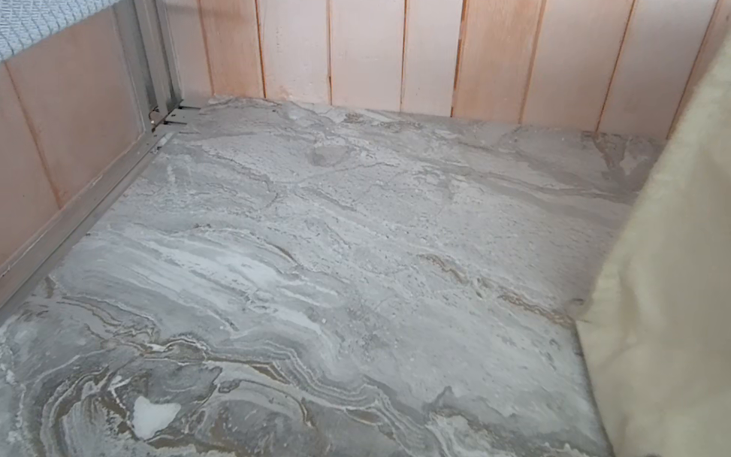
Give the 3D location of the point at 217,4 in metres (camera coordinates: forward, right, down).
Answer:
(0.457, -0.135, -0.193)

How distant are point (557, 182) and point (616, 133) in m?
0.130

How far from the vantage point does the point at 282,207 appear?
0.352 m

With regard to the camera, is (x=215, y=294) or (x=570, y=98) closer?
(x=215, y=294)

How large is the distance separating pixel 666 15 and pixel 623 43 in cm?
3.6

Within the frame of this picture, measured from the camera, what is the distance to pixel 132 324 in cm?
27.8

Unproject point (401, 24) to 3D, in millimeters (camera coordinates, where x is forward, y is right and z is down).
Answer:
(437, 32, -170)

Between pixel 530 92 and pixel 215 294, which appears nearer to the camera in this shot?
pixel 215 294

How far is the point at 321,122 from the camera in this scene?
444mm

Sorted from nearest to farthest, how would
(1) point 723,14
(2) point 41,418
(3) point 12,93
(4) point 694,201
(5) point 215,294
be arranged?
(4) point 694,201 < (2) point 41,418 < (5) point 215,294 < (3) point 12,93 < (1) point 723,14

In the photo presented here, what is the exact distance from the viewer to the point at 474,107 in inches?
18.35

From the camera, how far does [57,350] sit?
26.5 centimetres

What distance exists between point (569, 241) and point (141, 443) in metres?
0.259

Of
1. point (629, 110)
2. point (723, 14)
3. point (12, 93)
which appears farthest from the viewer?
point (629, 110)

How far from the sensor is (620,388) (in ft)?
0.719

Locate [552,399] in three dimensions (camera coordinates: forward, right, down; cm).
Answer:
(24.0, 8.9, 7.5)

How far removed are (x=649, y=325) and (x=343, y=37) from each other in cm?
34.3

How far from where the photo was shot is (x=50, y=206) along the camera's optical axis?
38.5cm

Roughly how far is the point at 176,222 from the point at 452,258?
182 millimetres

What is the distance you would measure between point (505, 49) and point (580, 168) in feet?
0.399

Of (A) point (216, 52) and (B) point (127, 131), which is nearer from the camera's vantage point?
(B) point (127, 131)

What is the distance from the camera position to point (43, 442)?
9.03 inches

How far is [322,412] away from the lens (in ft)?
0.779
